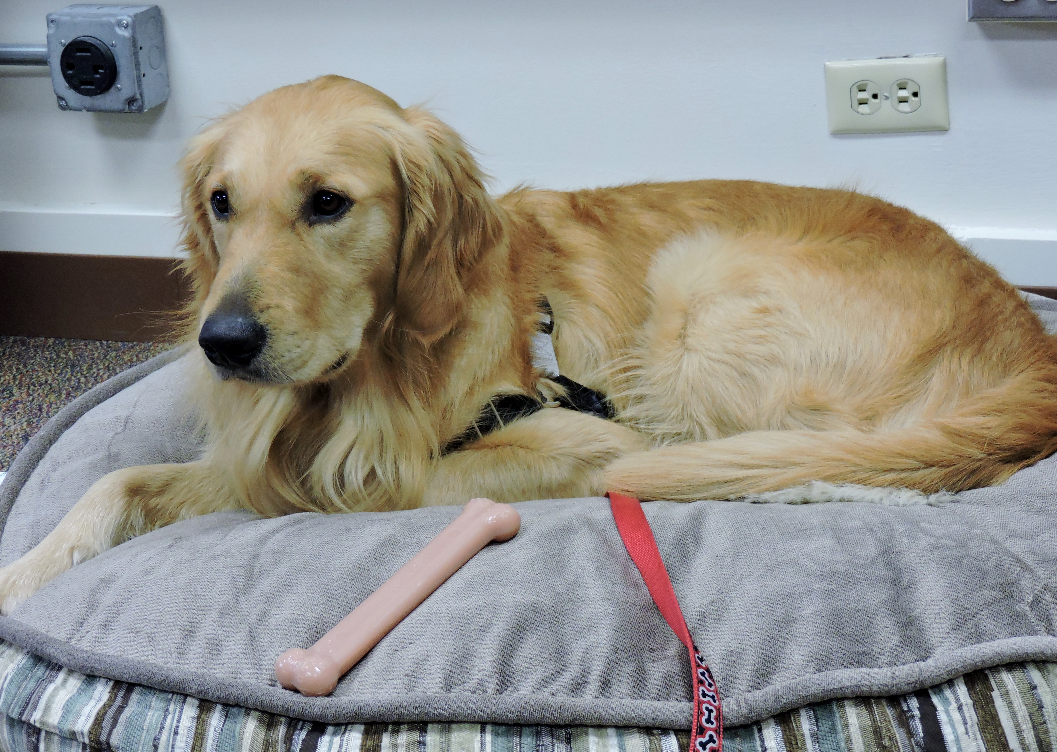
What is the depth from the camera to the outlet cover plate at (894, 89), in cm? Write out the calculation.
Edges: (826, 98), (946, 92)
True size across the line of sight ~ 12.0 cm
Size in the image = sqrt((946 - 826)**2 + (98 - 92)**2) = 120 px
Focal length ~ 2560 px
Distance from the camera = focal length * true size / size in the image = 2560 * 12.0 / 120 = 256.0 cm
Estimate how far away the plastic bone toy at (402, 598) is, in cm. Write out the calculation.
Edges: (285, 688), (511, 505)
True size across the line of sight ~ 22.9 cm
Size in the image = sqrt((511 - 285)**2 + (688 - 505)**2) = 291 px
Distance from the camera = focal length * true size / size in the image = 2560 * 22.9 / 291 = 201.5 cm
